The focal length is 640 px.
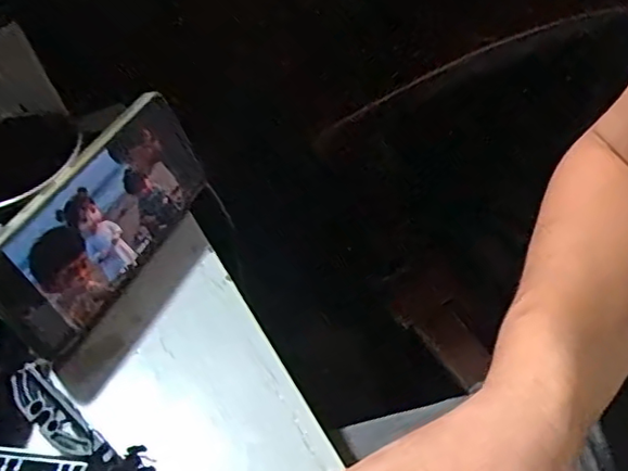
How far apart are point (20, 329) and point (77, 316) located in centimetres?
3.2

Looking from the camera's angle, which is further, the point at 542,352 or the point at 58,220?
the point at 58,220

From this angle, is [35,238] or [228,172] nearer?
[35,238]

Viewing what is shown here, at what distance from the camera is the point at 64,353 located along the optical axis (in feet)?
1.21

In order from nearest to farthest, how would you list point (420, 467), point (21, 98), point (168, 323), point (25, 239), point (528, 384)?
point (420, 467) < point (528, 384) < point (25, 239) < point (168, 323) < point (21, 98)

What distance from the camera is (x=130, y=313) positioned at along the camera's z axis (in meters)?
0.39

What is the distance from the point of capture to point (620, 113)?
0.38 m

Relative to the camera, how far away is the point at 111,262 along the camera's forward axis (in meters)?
0.39

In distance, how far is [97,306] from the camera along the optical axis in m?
0.38

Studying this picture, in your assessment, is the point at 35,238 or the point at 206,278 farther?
the point at 206,278

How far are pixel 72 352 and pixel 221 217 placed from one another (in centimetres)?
20.5

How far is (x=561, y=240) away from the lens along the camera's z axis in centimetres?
32.8

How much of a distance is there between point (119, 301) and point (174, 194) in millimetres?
80

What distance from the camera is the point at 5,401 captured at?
0.34 metres

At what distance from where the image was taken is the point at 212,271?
40.3cm

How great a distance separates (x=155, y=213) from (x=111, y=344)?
0.292ft

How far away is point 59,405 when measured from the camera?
0.33m

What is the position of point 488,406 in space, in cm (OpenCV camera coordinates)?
(6.3, 6.1, 22.9)

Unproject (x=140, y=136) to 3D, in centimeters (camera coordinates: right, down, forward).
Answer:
(-10.6, -6.1, 40.2)

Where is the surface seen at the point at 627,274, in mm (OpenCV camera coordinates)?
(156, 19, 315)

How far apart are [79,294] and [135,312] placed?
0.03m

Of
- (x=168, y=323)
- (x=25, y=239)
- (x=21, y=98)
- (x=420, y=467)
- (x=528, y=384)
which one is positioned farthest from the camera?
(x=21, y=98)

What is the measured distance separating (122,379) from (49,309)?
55 millimetres
